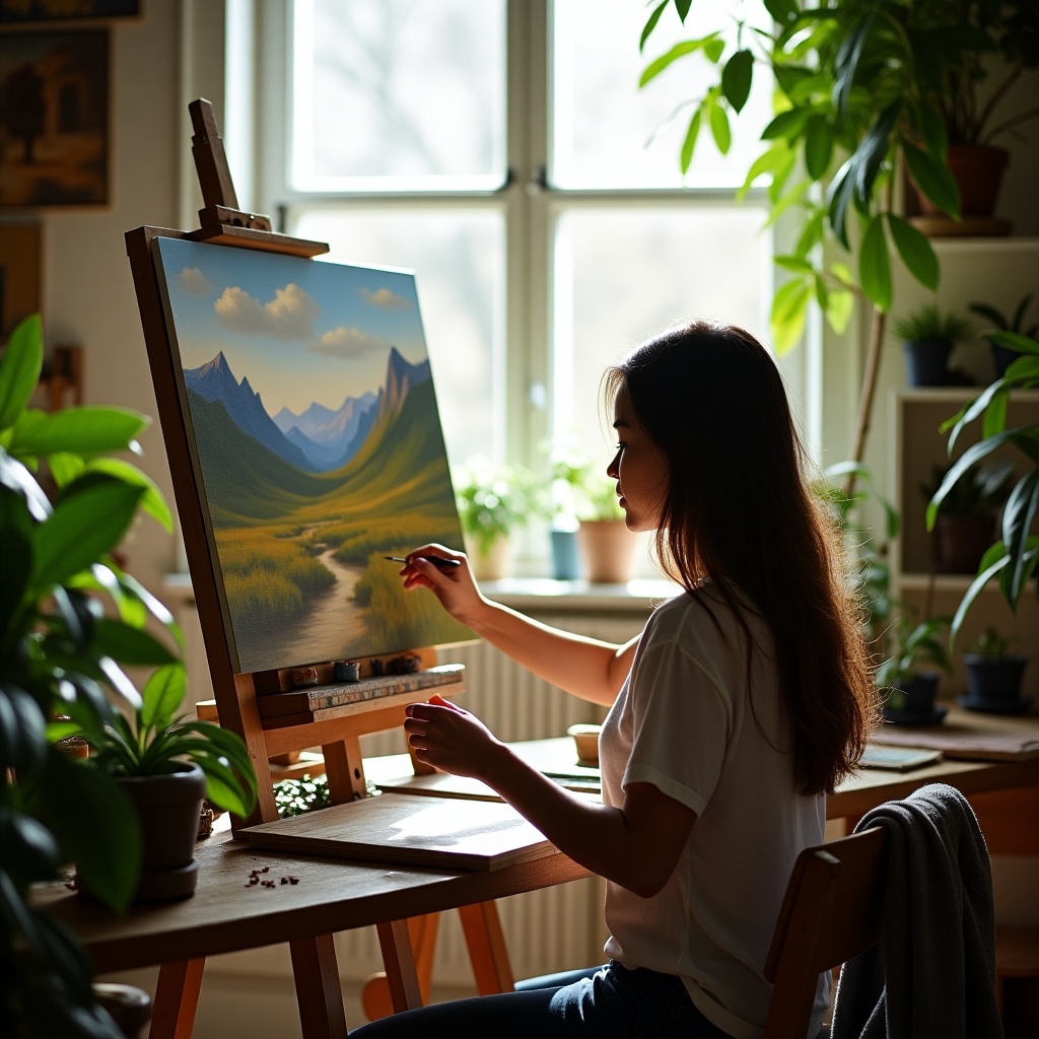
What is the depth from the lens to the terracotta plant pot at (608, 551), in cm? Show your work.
Edge pixels: (607, 519), (607, 583)
Physical size across the view ≈ 14.8 cm
Size in pixels = 583 − 519 = 64 px
Focal length ≈ 1270 px
Depth = focal length × physical size / size in pixels = 1270 × 14.8 / 64 = 293.7 cm
